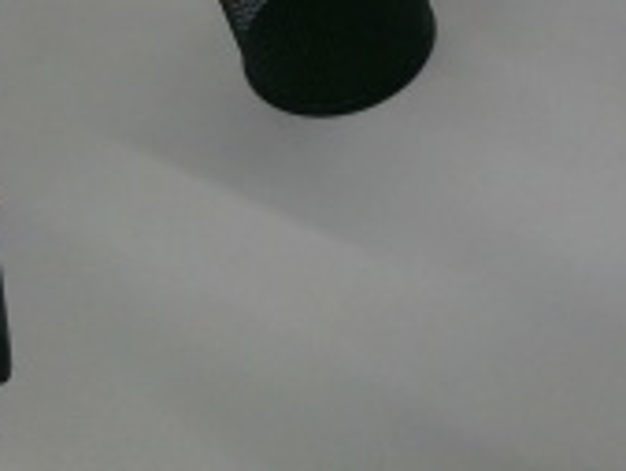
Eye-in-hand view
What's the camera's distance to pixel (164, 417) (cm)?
That's 26.8 cm.

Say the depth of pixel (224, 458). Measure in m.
Around 0.255 m.

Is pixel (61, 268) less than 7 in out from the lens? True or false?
false

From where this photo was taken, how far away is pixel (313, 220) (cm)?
29.4 cm.

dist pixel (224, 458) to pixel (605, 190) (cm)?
Around 15.3 cm, point to point.

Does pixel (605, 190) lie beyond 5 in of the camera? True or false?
true

